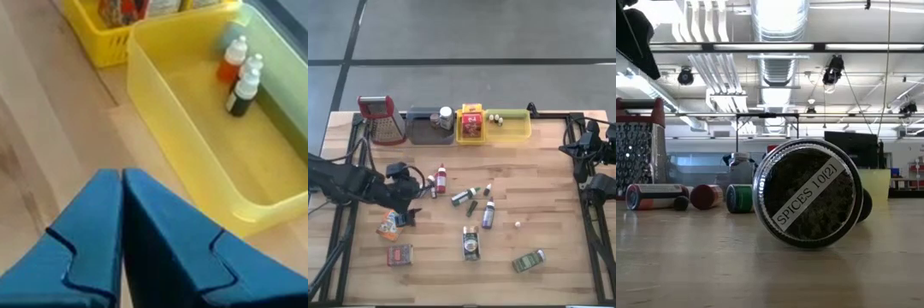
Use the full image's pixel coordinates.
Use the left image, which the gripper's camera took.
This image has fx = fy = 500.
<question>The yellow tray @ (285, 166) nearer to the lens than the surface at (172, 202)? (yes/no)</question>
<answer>no</answer>
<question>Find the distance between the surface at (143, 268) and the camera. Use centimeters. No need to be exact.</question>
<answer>9 centimeters</answer>
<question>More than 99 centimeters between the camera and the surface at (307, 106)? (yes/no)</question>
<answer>no</answer>
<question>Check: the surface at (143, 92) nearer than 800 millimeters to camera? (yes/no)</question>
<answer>yes</answer>
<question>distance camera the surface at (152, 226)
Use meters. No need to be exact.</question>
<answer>0.08 meters</answer>
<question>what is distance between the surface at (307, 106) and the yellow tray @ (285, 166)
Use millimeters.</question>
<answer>52 millimeters</answer>
